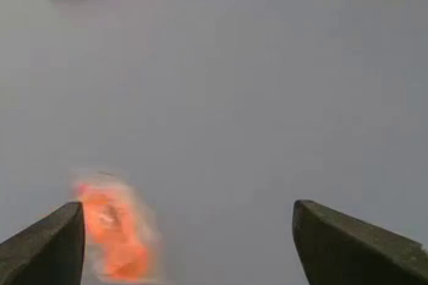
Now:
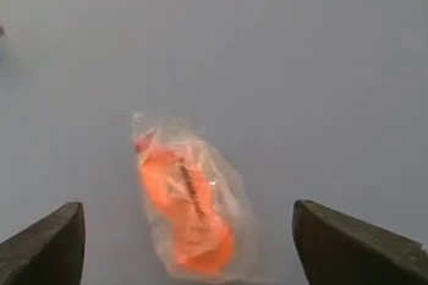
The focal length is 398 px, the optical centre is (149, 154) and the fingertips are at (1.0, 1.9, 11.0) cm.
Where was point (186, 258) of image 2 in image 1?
[113, 270]
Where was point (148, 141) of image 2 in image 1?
[85, 186]
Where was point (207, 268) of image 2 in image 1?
[128, 276]
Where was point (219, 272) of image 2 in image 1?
[137, 279]
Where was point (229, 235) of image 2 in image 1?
[144, 253]
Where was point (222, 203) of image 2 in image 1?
[140, 231]
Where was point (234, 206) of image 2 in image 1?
[148, 233]
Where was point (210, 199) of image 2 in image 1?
[131, 228]
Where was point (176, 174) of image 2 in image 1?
[106, 211]
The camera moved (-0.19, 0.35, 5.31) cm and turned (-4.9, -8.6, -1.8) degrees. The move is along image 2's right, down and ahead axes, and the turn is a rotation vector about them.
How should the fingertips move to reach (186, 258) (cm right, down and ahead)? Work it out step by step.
In image 1: (113, 270)
Lens distortion: small
Without the rotation = (113, 270) rotated by (4.9, 8.6, 1.8) degrees = (170, 233)
Disparity in y = 233 − 258 = -25 px
Pixels from centre = 233 − 154 = 79 px
Depth = (focal length × move down − pixels from centre × move ahead) ÷ disparity = (398 × 0.35 − 79 × 5.31) ÷ (-25) = (139.3 − 419.49) ÷ (-25) = -280.19 ÷ (-25) = 11.2 cm
Right of the camera = (x − centre x) × depth ÷ focal length = (186 − 149) × 11.2 ÷ 398 = 1.0 cm
Down from the camera = (y − centre y) × depth ÷ focal length = (258 − 154) × 11.2 ÷ 398 = 2.9 cm
From the fingertips = (right, down, depth) − fingertips = (1.0, 2.9, 11.2) − (1.0, 1.9, 11.0) = (0.0, 1.0, 0.2) cm
Is that point where the fingertips would close? maybe
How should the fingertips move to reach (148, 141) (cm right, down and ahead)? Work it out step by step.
In image 1: (85, 186)
Lens distortion: small
Without the rotation = (85, 186) rotated by (4.9, 8.6, 1.8) degrees = (145, 151)
Disparity in y = 151 − 141 = 10 px
Pixels from centre = 151 − 154 = -3 px
Depth = (focal length × move down − pixels from centre × move ahead) ÷ disparity = (398 × 0.35 − (-3) × 5.31) ÷ 10 = (139.3 − (-15.93)) ÷ 10 = 155.23 ÷ 10 = 15.5 cm
Right of the camera = (x − centre x) × depth ÷ focal length = (148 − 149) × 15.5 ÷ 398 = 0.0 cm
Down from the camera = (y − centre y) × depth ÷ focal length = (141 − 154) × 15.5 ÷ 398 = -0.5 cm
From the fingertips = (right, down, depth) − fingertips = (0.0, -0.5, 15.5) − (1.0, 1.9, 11.0) = (-1.0, -2.4, 4.5) cm
Is that point where the fingertips would close? no
